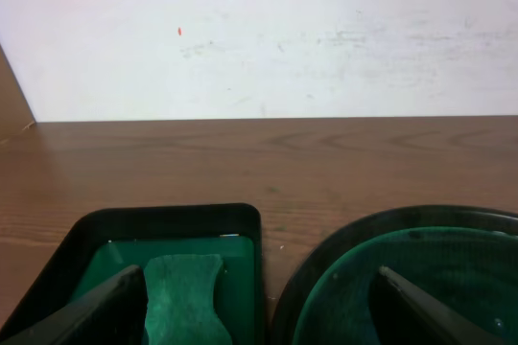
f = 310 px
Question: Before approaching the green sponge, how far must I move horizontally and vertically to be lined up (centimetres)? Format: JSON Use signs: + is right and up.
Answer: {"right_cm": -5.6, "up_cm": -13.1}

Question: Ignoring left-right and up-down, how far ahead of the fingers along the approach axis is the green sponge (centimetres)? Format: JSON
Answer: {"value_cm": 8.9}

